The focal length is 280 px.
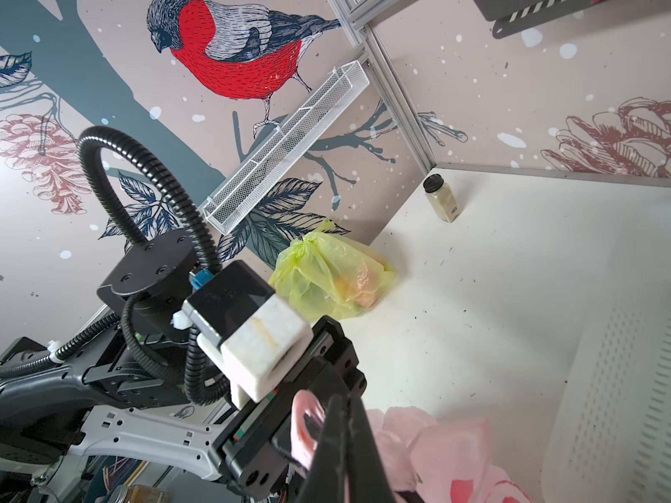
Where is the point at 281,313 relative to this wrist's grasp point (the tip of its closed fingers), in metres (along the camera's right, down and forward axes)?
(-0.025, -0.026, 0.021)

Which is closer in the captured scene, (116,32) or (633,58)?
(633,58)

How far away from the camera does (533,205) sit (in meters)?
0.545

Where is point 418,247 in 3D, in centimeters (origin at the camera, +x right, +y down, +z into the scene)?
(19.9, -0.9, 67.0)

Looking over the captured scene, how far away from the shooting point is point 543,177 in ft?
1.865

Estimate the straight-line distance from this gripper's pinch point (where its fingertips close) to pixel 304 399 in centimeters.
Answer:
6.8

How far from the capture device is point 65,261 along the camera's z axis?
1.866 ft

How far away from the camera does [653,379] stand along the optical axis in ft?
1.023

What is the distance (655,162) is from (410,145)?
1.713 feet

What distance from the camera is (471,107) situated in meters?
0.642

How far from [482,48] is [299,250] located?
20.35 inches

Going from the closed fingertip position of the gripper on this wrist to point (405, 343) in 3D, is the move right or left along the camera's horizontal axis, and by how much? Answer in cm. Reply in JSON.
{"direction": "right", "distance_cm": 13.3}

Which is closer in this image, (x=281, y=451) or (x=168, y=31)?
(x=281, y=451)

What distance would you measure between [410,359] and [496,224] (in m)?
0.310

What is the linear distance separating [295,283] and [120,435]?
1.175ft

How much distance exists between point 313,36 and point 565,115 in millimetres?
546

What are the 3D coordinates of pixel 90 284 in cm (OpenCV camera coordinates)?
(-50.6, 6.3, 59.7)

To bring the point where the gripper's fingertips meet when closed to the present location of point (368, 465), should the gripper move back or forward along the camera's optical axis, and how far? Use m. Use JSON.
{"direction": "back", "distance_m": 0.030}

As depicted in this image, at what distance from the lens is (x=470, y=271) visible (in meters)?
0.547

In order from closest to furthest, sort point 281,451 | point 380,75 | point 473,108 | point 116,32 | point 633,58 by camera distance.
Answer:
point 281,451 → point 633,58 → point 116,32 → point 473,108 → point 380,75

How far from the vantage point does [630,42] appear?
1.244 feet

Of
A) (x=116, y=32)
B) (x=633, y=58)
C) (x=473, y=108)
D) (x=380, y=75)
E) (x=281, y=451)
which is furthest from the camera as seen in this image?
(x=380, y=75)

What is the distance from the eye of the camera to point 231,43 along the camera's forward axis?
58.8 cm

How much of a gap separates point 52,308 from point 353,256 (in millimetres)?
614

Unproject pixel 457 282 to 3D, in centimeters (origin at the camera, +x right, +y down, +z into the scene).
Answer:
(23.9, 5.6, 54.9)

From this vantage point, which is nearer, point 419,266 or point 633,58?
point 633,58

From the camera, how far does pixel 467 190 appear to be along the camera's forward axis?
68.2 cm
